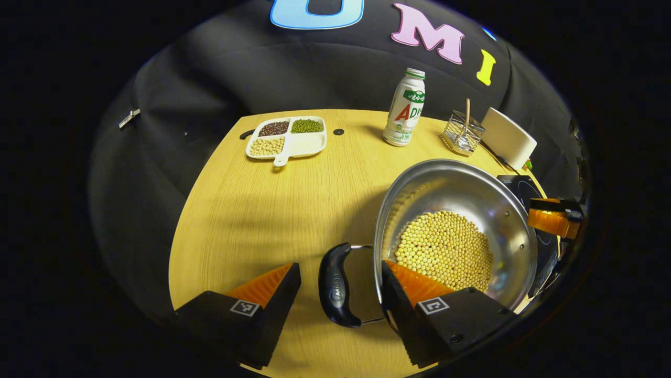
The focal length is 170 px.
- measured distance point x=420, y=305 to the pot near x=455, y=231: 19.9 centimeters.
- closest to lens, point x=229, y=285 or the pot near x=455, y=231: Point x=229, y=285.
- proximity winner point x=416, y=209 vs point x=370, y=70: Point x=416, y=209.
- distant one of point x=428, y=138, point x=329, y=213: Point x=428, y=138.
- foreground pick, point x=348, y=259 vs point x=420, y=305: Point x=420, y=305.
